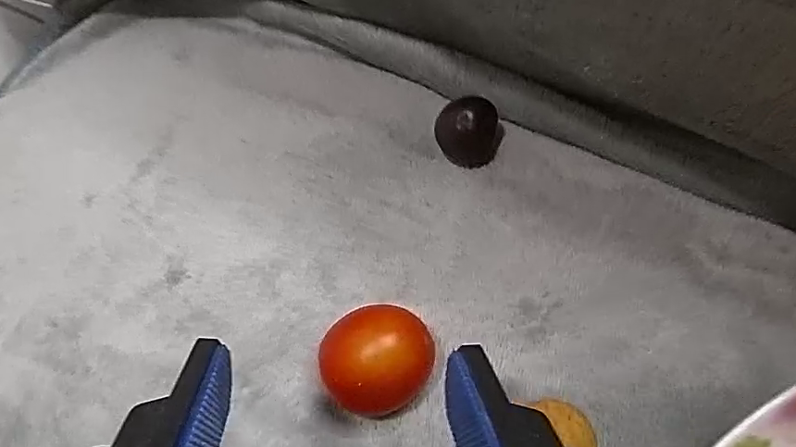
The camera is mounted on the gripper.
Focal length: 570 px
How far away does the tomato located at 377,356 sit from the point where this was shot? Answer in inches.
6.0 in

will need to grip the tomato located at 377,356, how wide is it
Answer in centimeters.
3.3 cm

